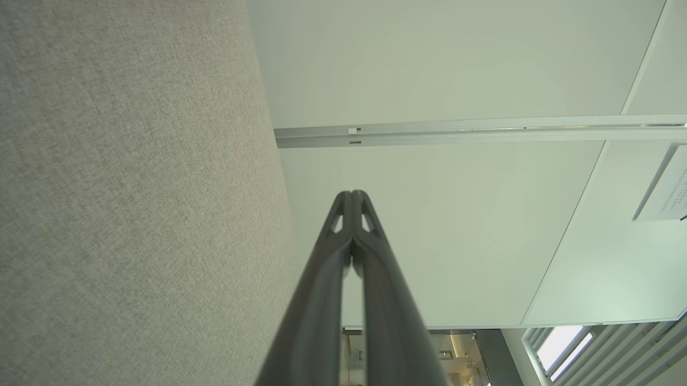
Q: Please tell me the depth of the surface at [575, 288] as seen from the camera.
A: Somewhere near 103.0 cm.
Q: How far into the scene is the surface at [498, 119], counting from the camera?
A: Its depth is about 69.6 cm.
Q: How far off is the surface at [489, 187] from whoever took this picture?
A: Close to 81.1 cm.
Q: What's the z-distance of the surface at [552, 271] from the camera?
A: That's 98.9 cm.
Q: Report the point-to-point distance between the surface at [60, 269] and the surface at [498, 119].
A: I'd say 82.5 cm.
